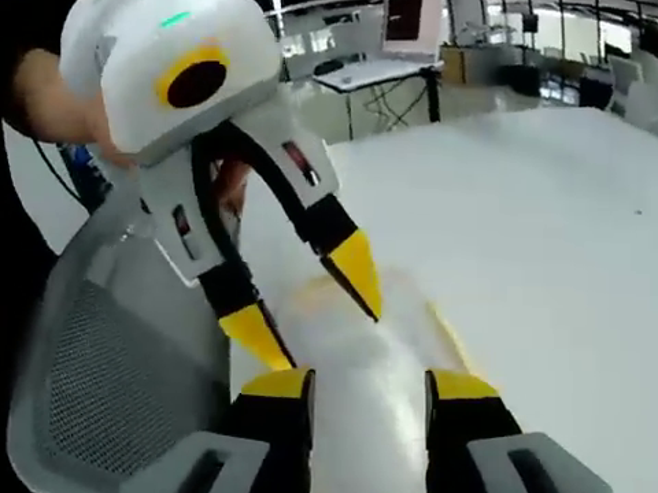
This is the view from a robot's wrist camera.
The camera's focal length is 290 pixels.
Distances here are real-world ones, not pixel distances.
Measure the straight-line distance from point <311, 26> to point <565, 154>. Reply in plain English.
I get 570.0 cm.

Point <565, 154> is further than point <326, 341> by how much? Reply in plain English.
Close to 16.1 cm.

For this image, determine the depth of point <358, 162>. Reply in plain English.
That's 54.5 cm.

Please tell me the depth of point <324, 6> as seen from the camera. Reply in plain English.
That's 413.3 cm.

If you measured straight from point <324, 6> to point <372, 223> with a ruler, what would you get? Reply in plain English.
589.3 cm

